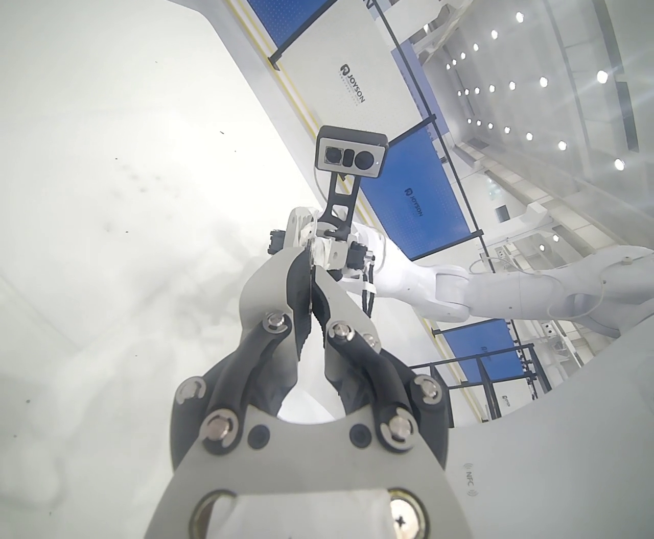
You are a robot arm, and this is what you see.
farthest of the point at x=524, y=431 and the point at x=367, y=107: the point at x=367, y=107
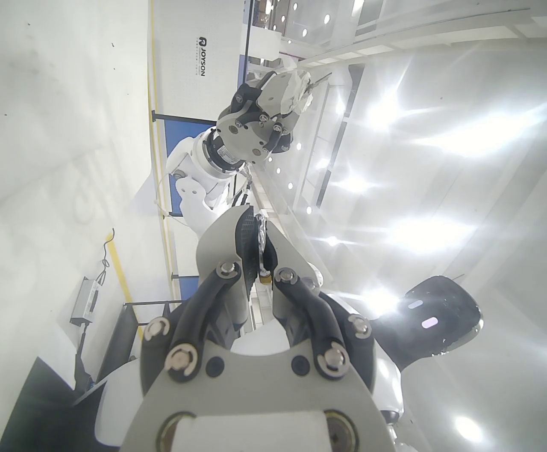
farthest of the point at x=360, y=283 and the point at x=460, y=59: the point at x=360, y=283
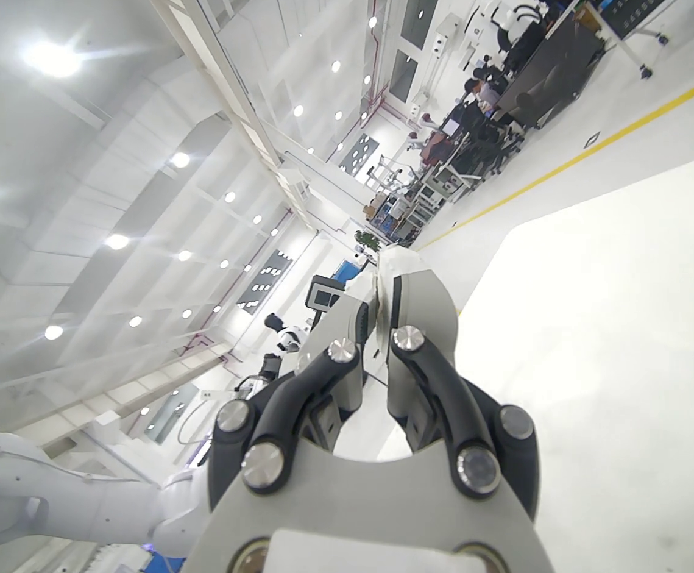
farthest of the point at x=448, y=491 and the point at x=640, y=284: the point at x=640, y=284
